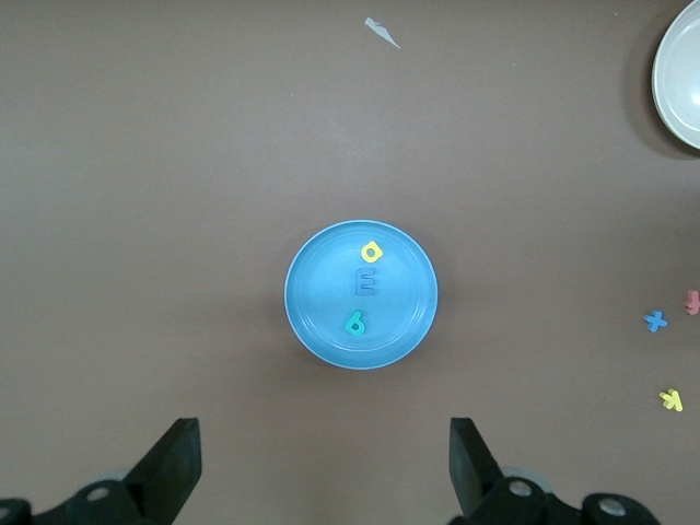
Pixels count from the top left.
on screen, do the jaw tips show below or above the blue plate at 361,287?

The jaw tips appear below the blue plate at 361,287 in the frame.

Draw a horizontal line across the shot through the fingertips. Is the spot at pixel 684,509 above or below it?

In the shot, the spot at pixel 684,509 is below the fingertips.

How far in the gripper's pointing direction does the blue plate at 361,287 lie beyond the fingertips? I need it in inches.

The axial distance from the jaws to the blue plate at 361,287 is 15.8 inches.

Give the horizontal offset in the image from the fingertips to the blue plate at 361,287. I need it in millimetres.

I need to move sideways to line up with the blue plate at 361,287, and the move is 20 millimetres to the right.

